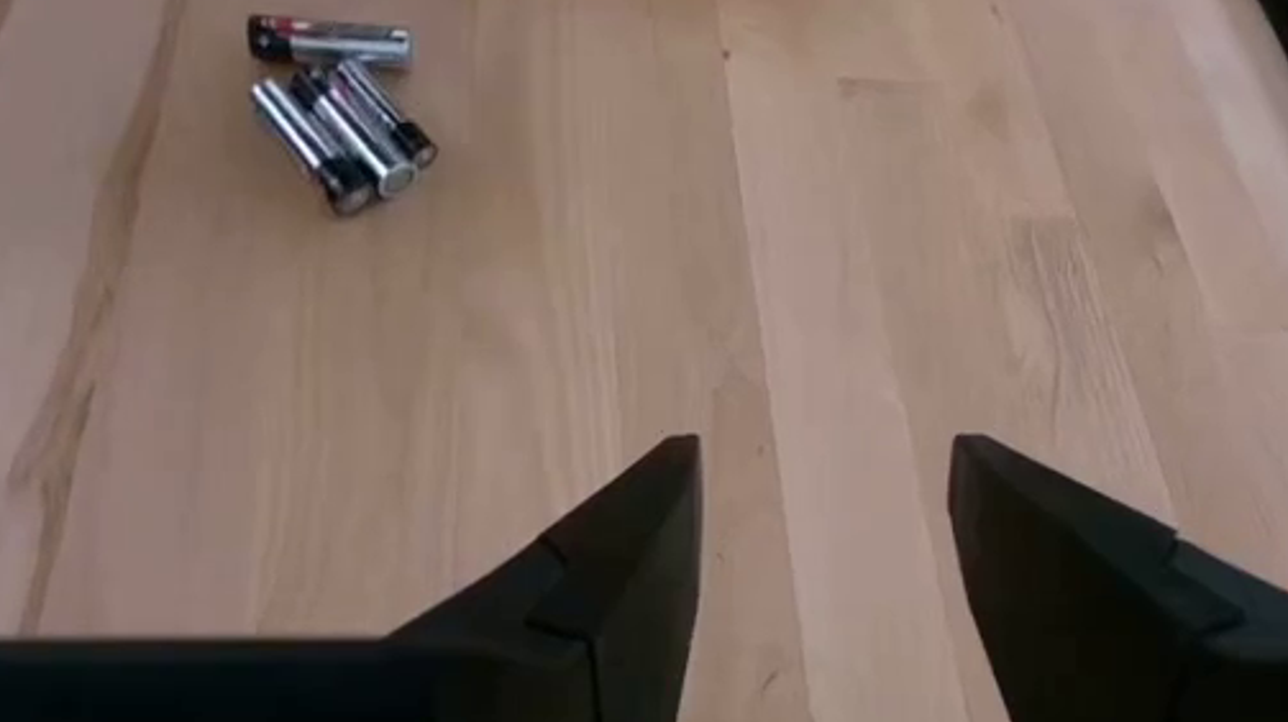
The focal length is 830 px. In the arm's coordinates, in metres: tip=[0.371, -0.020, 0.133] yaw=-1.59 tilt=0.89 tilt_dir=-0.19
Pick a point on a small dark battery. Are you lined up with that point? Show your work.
Small dark battery: at (290, 39)
Spot straight below the gripper: (681, 636)
Offset right in the picture ~ -0.140 m
Offset up in the picture ~ 0.177 m
Picture right, in the arm's axes = (cos(yaw), sin(yaw)) = (cos(-1.59), sin(-1.59)) = (-0.019, -1.000)
Picture up, in the arm's axes = (-sin(yaw), cos(yaw)) = (1.000, -0.019)
Move = offset right * picture right + offset up * picture up = -0.140 * (-0.019, -1.000) + 0.177 * (1.000, -0.019) = (0.180, 0.137) m
Goal = tip + move = (0.371, -0.020) + (0.180, 0.137) = (0.551, 0.117) m
Distance to move = sqrt(0.180**2 + 0.137**2) = 0.226 m
Lined up (within 0.02 m)? 0.226 >= 0.02, so no
